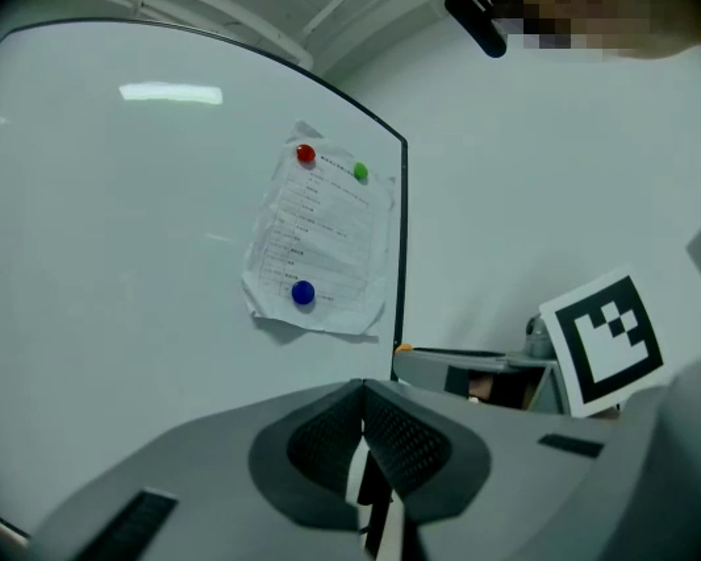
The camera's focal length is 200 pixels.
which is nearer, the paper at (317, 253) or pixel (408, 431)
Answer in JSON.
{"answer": "pixel (408, 431)"}
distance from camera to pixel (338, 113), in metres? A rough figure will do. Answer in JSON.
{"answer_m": 0.31}
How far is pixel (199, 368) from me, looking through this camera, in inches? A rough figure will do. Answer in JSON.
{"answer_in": 7}
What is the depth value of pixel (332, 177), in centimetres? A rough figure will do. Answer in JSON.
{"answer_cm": 29}
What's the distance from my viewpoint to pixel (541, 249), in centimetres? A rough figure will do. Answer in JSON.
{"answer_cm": 33}
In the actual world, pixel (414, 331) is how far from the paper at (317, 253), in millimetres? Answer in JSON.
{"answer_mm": 258}
